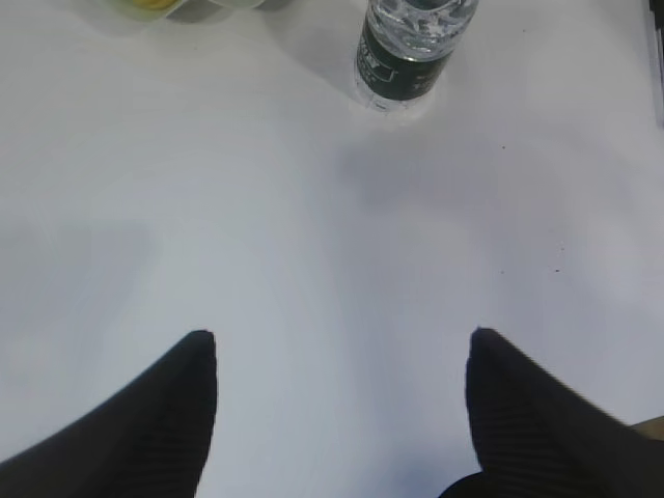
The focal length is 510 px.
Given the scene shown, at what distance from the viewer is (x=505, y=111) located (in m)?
0.40

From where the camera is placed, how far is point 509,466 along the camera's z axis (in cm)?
9.5

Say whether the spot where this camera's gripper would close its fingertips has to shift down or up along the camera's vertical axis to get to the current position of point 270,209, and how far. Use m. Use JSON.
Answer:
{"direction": "up", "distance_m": 0.048}

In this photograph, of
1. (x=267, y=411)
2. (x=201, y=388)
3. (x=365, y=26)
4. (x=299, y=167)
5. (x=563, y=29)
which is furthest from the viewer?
(x=563, y=29)

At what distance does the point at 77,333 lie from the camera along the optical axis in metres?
0.34

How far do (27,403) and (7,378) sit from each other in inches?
0.81

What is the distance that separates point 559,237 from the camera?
38.2 cm

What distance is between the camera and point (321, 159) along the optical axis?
374 mm

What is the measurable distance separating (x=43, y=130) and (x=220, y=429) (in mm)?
238

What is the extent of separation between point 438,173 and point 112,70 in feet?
0.81

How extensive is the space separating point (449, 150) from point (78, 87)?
273 millimetres

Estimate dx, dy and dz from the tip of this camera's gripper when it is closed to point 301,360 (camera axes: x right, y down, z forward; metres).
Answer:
(-0.023, 0.056, 0.228)

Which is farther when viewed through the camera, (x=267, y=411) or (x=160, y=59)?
(x=160, y=59)

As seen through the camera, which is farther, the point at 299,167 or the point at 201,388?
the point at 299,167

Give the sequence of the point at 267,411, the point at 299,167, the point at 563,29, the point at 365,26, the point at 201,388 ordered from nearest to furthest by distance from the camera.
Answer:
the point at 201,388, the point at 365,26, the point at 267,411, the point at 299,167, the point at 563,29

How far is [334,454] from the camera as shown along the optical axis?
13.41 inches

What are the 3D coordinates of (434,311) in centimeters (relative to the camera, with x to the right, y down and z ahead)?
(7.2, 5.6, 36.3)

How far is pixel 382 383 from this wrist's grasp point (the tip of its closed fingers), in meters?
0.24

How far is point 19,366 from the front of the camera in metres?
0.33

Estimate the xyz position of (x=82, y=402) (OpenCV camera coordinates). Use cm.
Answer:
(-16.1, 10.9, 33.2)

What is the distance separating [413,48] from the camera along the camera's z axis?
29.8 centimetres

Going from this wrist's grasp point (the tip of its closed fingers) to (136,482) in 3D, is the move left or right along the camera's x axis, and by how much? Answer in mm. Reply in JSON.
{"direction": "left", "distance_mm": 31}

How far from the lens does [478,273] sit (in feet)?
1.22

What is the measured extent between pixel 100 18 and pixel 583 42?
0.37m

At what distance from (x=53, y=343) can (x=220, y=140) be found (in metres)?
0.17

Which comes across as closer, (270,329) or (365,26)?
(365,26)

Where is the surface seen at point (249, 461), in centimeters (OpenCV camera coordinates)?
(-5.4, 14.9, 33.5)
